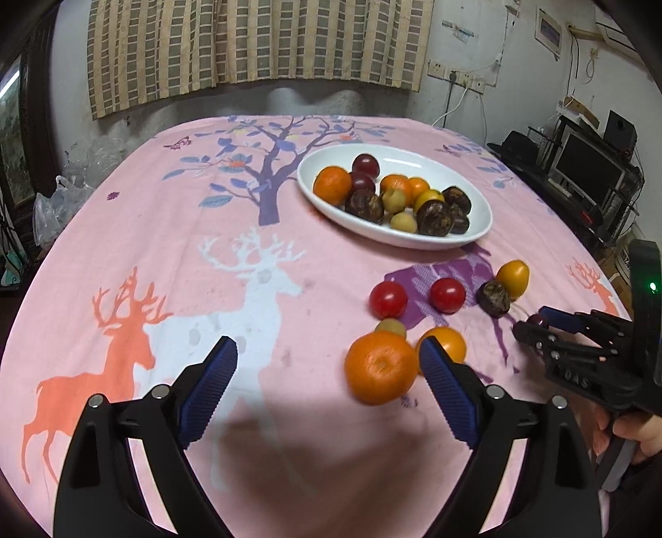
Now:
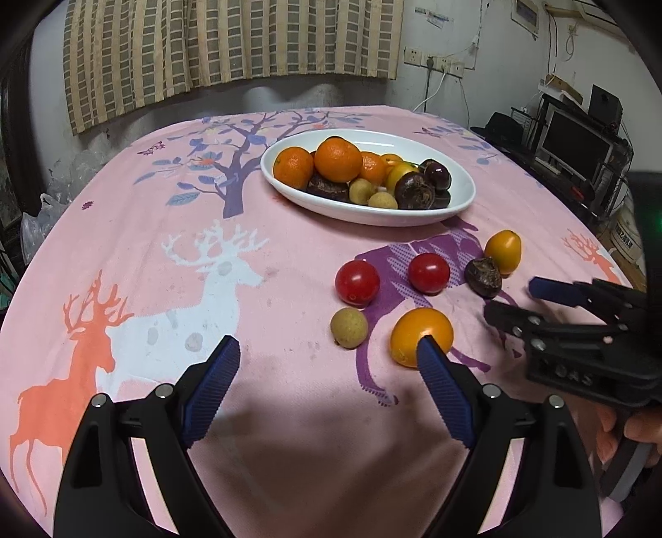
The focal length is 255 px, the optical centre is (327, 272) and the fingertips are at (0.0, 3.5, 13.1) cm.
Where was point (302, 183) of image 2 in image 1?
[338, 201]
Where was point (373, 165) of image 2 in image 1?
[402, 188]
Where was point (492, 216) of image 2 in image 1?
[505, 242]
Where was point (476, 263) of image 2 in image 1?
[487, 286]
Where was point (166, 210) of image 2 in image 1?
[199, 211]
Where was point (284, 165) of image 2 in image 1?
[323, 183]
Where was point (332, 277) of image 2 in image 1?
[366, 294]
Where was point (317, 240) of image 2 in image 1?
[351, 256]
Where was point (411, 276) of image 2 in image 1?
[433, 297]
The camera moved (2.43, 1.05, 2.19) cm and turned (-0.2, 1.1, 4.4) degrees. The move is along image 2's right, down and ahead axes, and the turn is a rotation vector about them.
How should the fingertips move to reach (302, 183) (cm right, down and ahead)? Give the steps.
In image 1: (338, 201)
Lens distortion: small
Without the rotation = (338, 201) rotated by (0.2, -1.1, -4.4) degrees = (328, 200)
Shift in x = 328 - 302 = 26 px
Pixels from centre = 328 - 327 = 1 px
Depth = (focal length × move right - pixels from centre × move ahead) / shift = (255 × 2.43 - 1 × 2.19) / 26 = (619.65 - 2.19) / 26 = 617.46 / 26 = 23.7 cm
Right of the camera ≈ -2.4 cm
Down from the camera ≈ -8.7 cm
Offset = (right, down, depth) - fingertips = (-2.4, -8.7, 23.7) - (0.0, 3.5, 13.1) = (-2.4, -12.2, 10.6) cm
Is that point where the fingertips would close? no
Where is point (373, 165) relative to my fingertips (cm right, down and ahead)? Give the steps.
In image 1: (402, 188)
Lens distortion: too large to triangulate
Estimated depth ≈ 24.2 cm
Right of the camera ≈ 4.7 cm
Down from the camera ≈ -11.0 cm
Offset = (right, down, depth) - fingertips = (4.7, -11.0, 24.2) - (0.0, 3.5, 13.1) = (4.7, -14.5, 11.1) cm
Is that point where the fingertips would close? no
